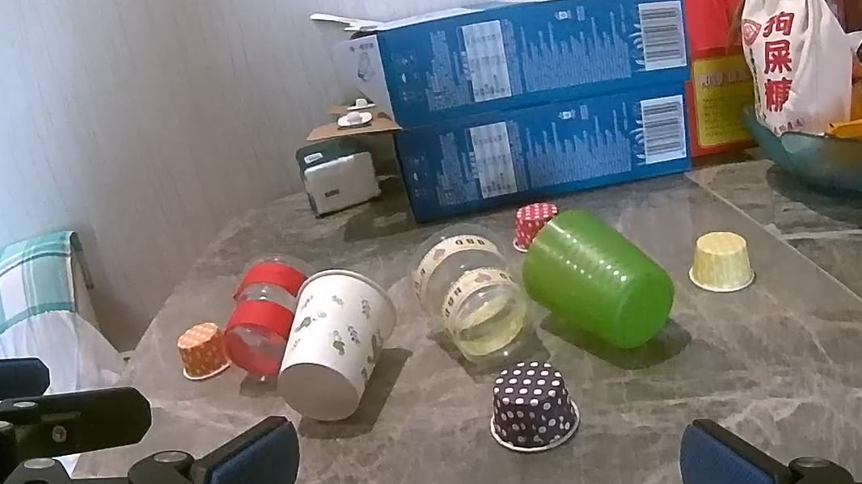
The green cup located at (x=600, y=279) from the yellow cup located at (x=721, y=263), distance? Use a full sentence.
The actual distance between the green cup located at (x=600, y=279) and the yellow cup located at (x=721, y=263) is close to 11.1 centimeters.
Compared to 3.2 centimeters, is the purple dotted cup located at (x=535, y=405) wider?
yes
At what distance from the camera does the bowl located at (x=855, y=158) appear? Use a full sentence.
In this image, the depth of the bowl located at (x=855, y=158) is roughly 43.9 centimeters.
